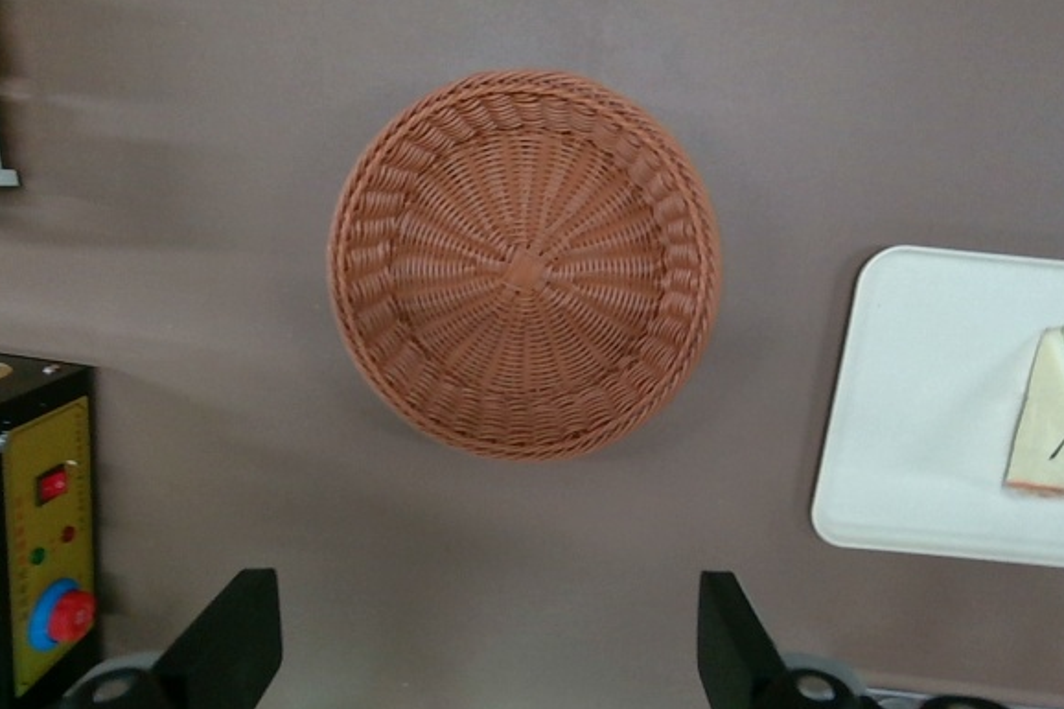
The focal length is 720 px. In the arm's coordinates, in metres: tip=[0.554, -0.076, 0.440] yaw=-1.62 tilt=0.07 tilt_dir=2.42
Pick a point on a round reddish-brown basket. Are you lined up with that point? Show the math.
Round reddish-brown basket: at (525, 236)
Going straight down, the gripper lands at: (550, 303)
Gap right in the image ≈ -0.020 m
Gap up in the image ≈ 0.053 m
Image right, in the arm's axes = (cos(yaw), sin(yaw)) = (cos(-1.62), sin(-1.62)) = (-0.049, -0.999)
Image up, in the arm's axes = (-sin(yaw), cos(yaw)) = (0.999, -0.049)
Move = gap right × image right + gap up × image up = -0.020 × (-0.049, -0.999) + 0.053 × (0.999, -0.049) = (0.054, 0.017) m
Target = tip + move = (0.554, -0.076) + (0.054, 0.017) = (0.608, -0.059) m
Length of the move = √(0.054² + 0.017²) = 0.057 m
Lined up (within 0.02 m)? 0.057 ≥ 0.02, so no
